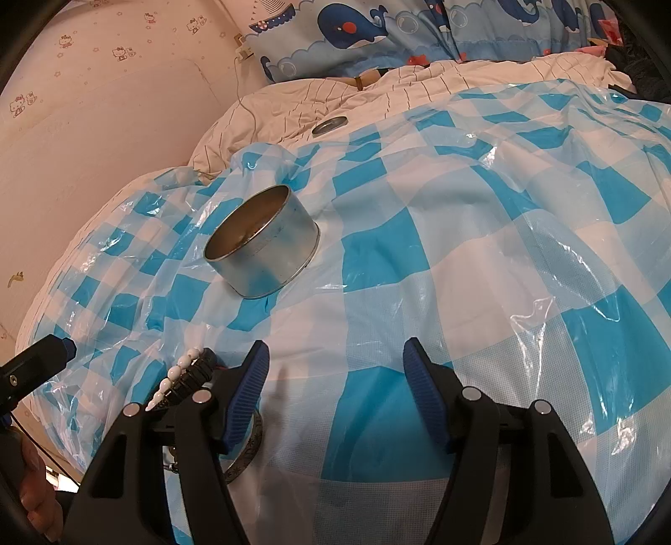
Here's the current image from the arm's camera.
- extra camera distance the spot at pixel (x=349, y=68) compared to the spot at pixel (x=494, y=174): 626 mm
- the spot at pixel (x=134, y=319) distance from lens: 293 mm
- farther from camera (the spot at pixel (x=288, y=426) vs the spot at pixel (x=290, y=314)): The spot at pixel (x=290, y=314)
